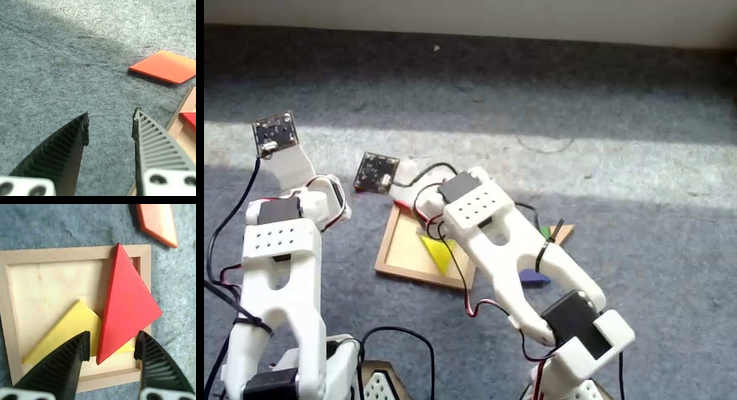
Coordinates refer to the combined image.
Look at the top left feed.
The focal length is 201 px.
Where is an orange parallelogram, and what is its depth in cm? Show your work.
Pixel: (169, 66)
Endpoints: (165, 81), (173, 53)
Size in the image = sqrt((173 - 165)^2 + (81 - 53)^2) = 29 px
Real size ≈ 2.6 cm
Depth = focal length * real size / size in the image = 201 * 2.6 / 29 = 18.0 cm
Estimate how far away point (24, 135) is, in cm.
17.9
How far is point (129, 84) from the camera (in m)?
0.188
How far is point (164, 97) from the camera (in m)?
0.190
